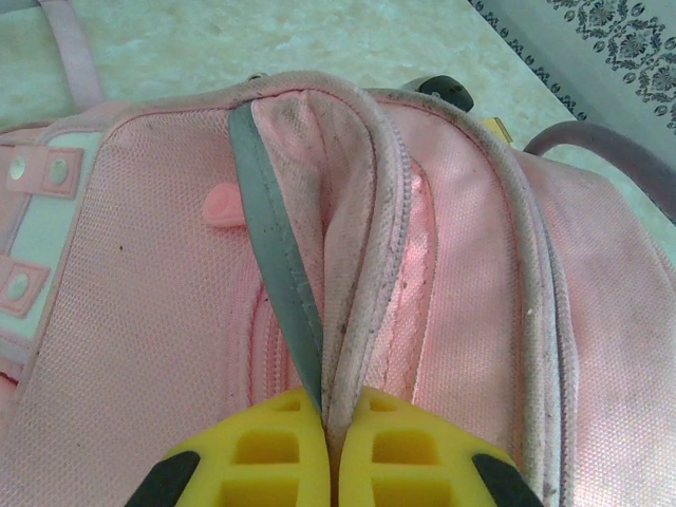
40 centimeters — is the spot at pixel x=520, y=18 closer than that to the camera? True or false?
false
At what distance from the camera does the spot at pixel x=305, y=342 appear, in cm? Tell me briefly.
The depth of the spot at pixel x=305, y=342 is 9.0 centimeters.
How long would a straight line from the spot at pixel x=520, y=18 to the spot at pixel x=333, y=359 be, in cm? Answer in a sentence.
A string stretched from the spot at pixel x=520, y=18 to the spot at pixel x=333, y=359 would measure 72.1 centimeters.
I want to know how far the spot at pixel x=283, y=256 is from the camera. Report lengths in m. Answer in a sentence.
The spot at pixel x=283, y=256 lies at roughly 0.098 meters from the camera.
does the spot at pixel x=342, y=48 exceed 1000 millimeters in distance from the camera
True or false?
false
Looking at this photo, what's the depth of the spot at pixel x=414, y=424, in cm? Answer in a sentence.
From the lens, the spot at pixel x=414, y=424 is about 7.3 centimeters away.
